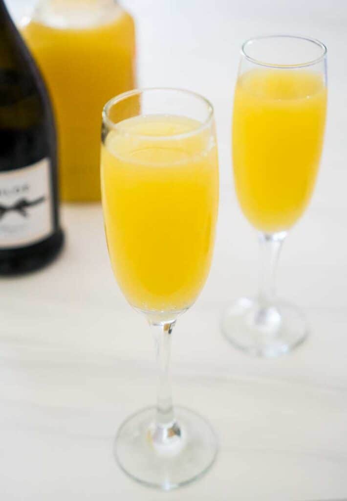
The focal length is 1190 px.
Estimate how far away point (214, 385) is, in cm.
71.3
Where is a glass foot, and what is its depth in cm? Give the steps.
Location: (169, 456)
Endpoints: (114, 451), (216, 447)
Apparent span = sqrt((216 - 114)^2 + (451 - 447)^2) = 102 px
Actual span ≈ 5.9 cm
Distance = focal length * actual span / apparent span = 1190 * 5.9 / 102 = 68.8 cm
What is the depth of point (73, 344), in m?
0.75
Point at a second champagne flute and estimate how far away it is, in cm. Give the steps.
Location: (161, 257)
Endpoints: (158, 88), (167, 488)
Apparent span = sqrt((167 - 158)^2 + (488 - 88)^2) = 400 px
Actual span ≈ 20.7 cm
Distance = focal length * actual span / apparent span = 1190 * 20.7 / 400 = 61.6 cm
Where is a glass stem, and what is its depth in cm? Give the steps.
Location: (163, 373)
Endpoints: (163, 321), (164, 425)
Apparent span = sqrt((164 - 163)^2 + (425 - 321)^2) = 104 px
Actual span ≈ 5.9 cm
Distance = focal length * actual span / apparent span = 1190 * 5.9 / 104 = 67.5 cm
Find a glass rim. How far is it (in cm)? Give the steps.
Location: (157, 89)
Endpoints: (103, 109), (213, 113)
Apparent span = sqrt((213 - 103)^2 + (113 - 109)^2) = 110 px
Actual span ≈ 5.7 cm
Distance = focal length * actual span / apparent span = 1190 * 5.7 / 110 = 61.7 cm
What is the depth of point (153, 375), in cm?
72.1
